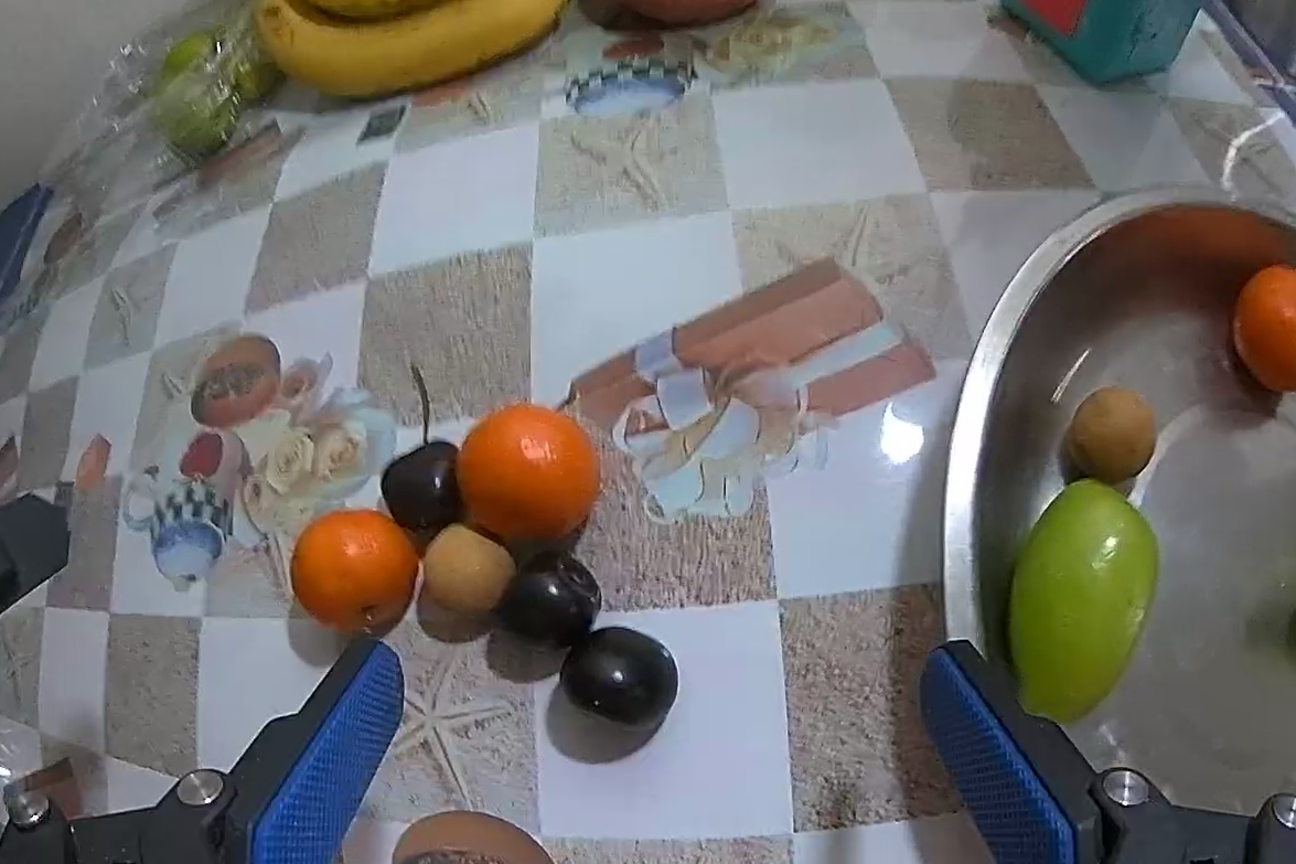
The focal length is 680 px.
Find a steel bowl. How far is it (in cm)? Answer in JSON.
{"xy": [993, 387], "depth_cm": 14.6}
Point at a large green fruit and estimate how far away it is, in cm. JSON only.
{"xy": [1081, 596], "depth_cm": 12.6}
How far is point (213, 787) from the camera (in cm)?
6.6
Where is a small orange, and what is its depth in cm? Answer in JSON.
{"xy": [352, 569], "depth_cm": 16.3}
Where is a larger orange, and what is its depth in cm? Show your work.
Pixel: (529, 470)
Endpoints: (457, 473), (601, 473)
Size in the image = 601 - 457 = 144 px
True size ≈ 3.7 cm
Distance from the camera = focal length * true size / size in the image = 680 * 3.7 / 144 = 17.5 cm
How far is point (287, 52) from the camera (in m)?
0.25
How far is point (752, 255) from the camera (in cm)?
20.3
